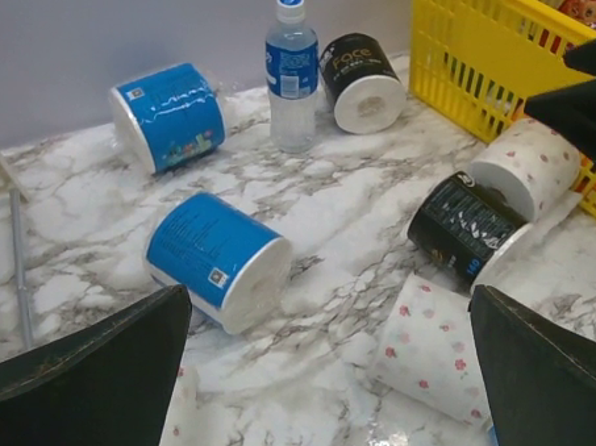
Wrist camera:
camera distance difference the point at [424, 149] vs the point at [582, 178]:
0.106 meters
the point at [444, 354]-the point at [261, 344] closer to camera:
The point at [444, 354]
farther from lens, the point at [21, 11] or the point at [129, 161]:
The point at [129, 161]
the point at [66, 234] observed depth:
0.634 meters
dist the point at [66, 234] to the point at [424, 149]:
0.476 meters
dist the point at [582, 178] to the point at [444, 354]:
0.342 meters
